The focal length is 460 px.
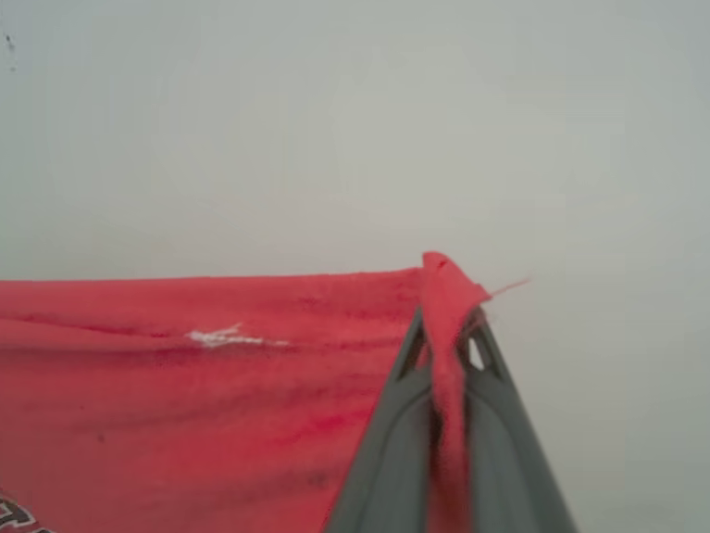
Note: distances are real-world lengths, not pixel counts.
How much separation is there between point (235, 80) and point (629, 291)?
30.6 cm

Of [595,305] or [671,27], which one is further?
[595,305]

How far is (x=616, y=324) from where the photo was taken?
0.30 m

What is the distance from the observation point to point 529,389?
0.34 meters

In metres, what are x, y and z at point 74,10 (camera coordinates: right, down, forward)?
(-0.184, -0.170, 0.338)

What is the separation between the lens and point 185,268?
38.9cm

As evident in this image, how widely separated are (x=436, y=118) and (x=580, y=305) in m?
0.17

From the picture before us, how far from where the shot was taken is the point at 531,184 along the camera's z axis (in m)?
0.29

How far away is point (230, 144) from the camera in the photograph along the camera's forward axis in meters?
0.34

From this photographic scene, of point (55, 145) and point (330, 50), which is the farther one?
point (55, 145)

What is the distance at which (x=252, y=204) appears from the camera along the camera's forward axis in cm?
35.2

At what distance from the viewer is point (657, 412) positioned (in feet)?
1.03

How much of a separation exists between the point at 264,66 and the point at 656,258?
0.29 meters

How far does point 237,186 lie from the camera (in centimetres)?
35.0

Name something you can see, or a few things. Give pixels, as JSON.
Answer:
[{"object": "garment", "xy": [132, 373]}]

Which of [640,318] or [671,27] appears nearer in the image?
[671,27]

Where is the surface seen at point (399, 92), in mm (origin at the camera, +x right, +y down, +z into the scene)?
(29, -112, 293)

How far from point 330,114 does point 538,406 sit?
27.1cm
